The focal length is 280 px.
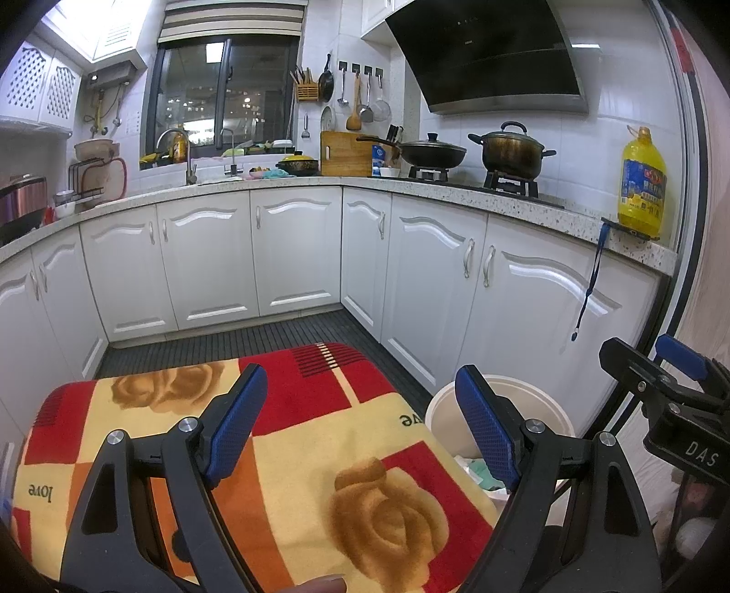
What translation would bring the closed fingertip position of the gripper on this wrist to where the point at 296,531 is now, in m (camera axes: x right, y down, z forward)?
(-0.056, 0.165, 0.045)

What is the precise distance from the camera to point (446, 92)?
1.093m

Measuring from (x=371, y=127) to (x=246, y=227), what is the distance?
0.990 meters

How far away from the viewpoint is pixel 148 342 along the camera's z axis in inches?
45.90

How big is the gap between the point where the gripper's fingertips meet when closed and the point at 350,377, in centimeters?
25.5

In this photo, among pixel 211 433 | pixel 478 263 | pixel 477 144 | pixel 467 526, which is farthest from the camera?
pixel 477 144

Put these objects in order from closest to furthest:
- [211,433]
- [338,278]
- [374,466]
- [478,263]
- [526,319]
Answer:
[211,433]
[374,466]
[526,319]
[478,263]
[338,278]

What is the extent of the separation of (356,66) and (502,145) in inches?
48.59

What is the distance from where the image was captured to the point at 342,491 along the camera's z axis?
0.718 ft

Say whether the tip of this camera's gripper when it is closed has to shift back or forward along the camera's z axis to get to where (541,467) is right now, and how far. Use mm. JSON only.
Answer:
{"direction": "back", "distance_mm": 77}

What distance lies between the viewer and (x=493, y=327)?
2.186 ft

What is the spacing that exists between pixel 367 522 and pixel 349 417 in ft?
0.441

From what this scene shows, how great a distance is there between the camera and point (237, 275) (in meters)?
1.288

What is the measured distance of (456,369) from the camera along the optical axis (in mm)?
821

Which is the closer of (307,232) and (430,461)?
(430,461)

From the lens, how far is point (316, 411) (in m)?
0.315

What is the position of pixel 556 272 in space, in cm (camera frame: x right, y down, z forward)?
(40.7, -5.5, 48.1)

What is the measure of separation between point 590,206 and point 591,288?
0.656 m

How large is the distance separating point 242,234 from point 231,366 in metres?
1.009

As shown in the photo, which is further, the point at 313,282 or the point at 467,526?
the point at 313,282

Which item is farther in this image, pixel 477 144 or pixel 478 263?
pixel 477 144

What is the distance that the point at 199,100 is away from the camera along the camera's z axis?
4.299 feet

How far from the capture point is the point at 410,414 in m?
0.315

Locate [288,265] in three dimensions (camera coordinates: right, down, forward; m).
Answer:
(-0.373, -0.168, 1.392)

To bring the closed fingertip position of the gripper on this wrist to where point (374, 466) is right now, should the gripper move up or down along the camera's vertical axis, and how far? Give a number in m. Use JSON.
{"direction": "down", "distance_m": 0.134}

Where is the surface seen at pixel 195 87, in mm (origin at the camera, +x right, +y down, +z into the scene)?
(-1137, -1444, 1249)

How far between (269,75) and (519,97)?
1645mm
